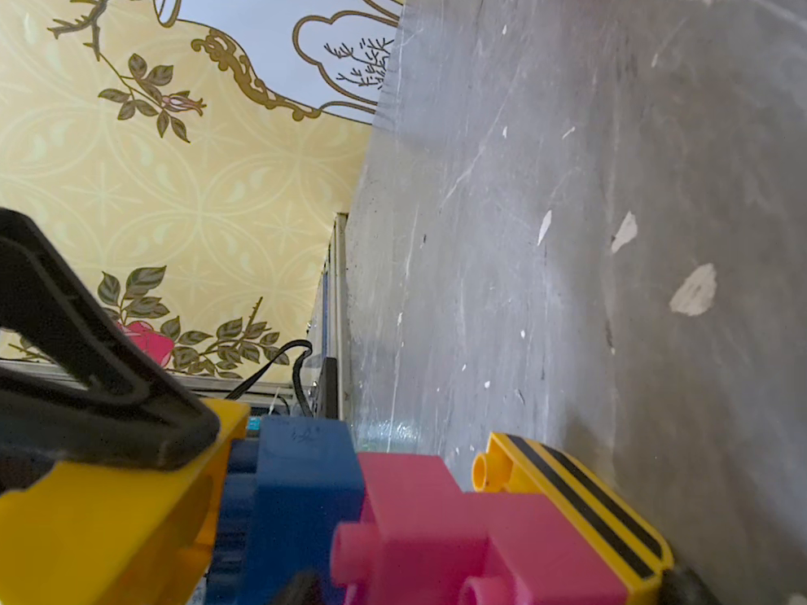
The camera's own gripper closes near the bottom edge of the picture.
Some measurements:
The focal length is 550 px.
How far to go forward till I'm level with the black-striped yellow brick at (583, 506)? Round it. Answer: 2 cm
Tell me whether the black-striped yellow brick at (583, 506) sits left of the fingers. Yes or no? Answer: no
